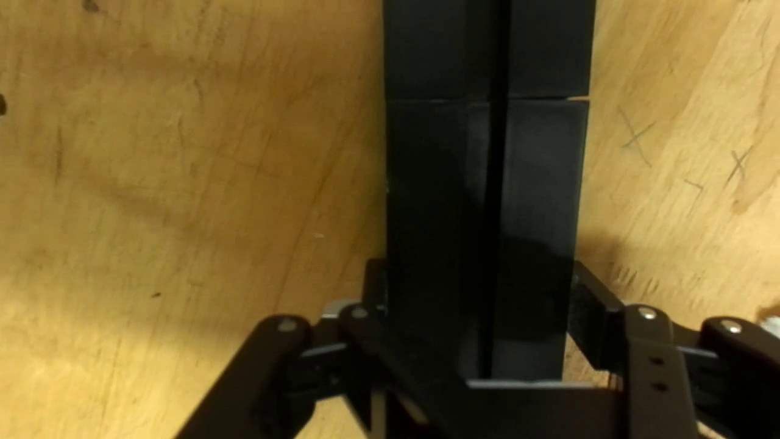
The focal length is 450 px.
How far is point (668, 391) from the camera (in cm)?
8.6
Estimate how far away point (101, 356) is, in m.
0.174
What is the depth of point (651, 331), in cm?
11.3
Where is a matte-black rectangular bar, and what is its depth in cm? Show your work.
Position in the image: (545, 122)
Edges: (500, 236), (574, 242)
Span in pixels = √((574 − 500)² + (242 − 236)²) = 74 px
True span ≈ 2.5 cm
Distance = focal length × true span ÷ span in pixels = 450 × 2.5 ÷ 74 = 15.2 cm
